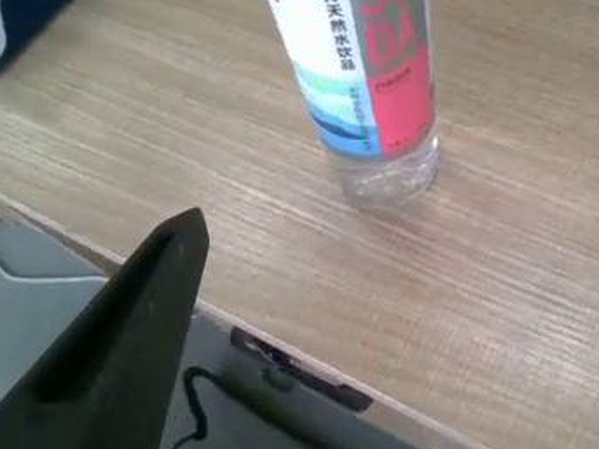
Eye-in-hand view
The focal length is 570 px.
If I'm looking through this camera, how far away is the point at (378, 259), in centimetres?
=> 29.2 centimetres
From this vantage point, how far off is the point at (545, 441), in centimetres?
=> 23.3 centimetres
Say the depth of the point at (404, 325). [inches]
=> 10.7 inches
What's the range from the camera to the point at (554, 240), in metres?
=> 0.274 metres
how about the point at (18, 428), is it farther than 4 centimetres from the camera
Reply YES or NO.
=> YES
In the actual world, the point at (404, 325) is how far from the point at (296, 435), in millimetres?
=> 783 millimetres
